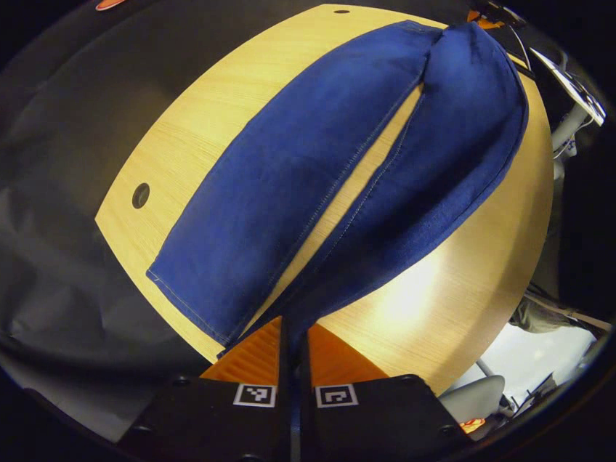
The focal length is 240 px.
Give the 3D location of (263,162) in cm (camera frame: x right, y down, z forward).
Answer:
(-4.5, -8.1, 22.7)

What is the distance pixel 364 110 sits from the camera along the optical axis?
0.706 feet

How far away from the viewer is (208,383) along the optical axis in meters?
0.06

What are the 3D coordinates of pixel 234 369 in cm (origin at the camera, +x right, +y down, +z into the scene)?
(-3.0, 6.9, 8.1)

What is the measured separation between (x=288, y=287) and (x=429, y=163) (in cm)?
19.3

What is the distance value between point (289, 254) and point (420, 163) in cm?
16.2

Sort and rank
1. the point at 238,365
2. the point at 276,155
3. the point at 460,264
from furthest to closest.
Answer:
the point at 276,155, the point at 460,264, the point at 238,365

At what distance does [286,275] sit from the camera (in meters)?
0.21

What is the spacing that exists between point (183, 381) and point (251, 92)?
334mm

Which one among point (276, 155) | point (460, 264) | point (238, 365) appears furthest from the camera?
point (276, 155)

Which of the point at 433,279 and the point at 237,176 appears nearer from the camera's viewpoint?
the point at 433,279

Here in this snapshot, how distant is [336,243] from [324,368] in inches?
5.31

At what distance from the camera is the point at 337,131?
0.717 ft

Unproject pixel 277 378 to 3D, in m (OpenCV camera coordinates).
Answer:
(-0.011, 0.069, 0.078)

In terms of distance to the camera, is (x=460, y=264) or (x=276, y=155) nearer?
(x=460, y=264)

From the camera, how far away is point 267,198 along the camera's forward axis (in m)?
0.23

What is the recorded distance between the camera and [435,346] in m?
0.16

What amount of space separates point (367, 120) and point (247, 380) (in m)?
0.26

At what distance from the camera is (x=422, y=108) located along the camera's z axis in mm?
204

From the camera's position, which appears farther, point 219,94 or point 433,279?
point 219,94

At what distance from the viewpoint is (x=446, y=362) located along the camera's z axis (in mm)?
154

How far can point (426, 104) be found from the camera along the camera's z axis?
0.20 metres
